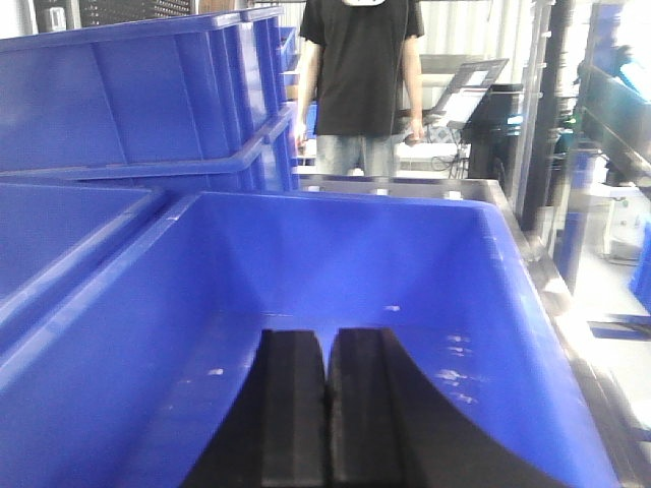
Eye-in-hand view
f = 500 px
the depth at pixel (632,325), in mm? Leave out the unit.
1011

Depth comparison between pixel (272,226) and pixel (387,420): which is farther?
pixel (272,226)

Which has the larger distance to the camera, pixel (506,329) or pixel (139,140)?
pixel (139,140)

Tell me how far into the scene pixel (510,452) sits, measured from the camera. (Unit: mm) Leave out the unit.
76

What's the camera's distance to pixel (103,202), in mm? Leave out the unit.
608

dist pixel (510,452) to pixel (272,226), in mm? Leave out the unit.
531

